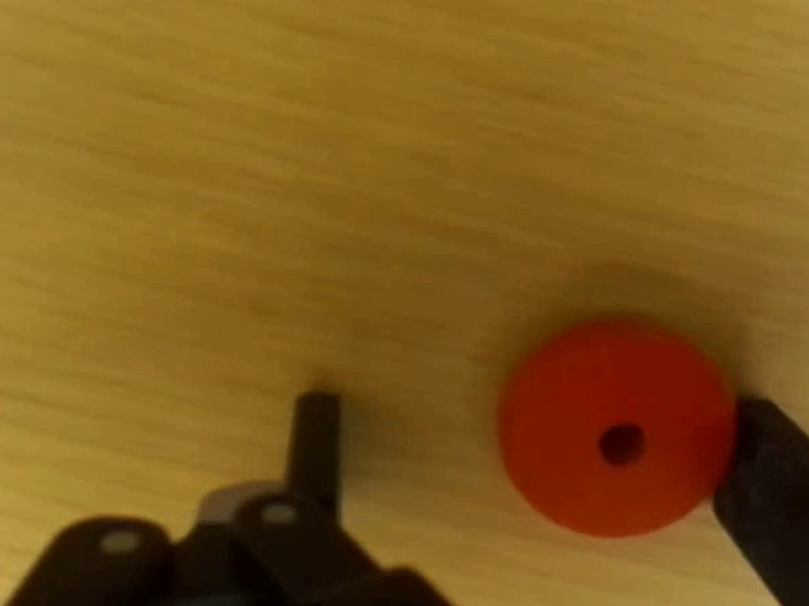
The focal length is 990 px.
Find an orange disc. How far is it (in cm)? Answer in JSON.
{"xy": [620, 399], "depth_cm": 15.4}
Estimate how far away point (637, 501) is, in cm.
15.8
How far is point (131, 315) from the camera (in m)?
0.161
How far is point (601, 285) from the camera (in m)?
0.157
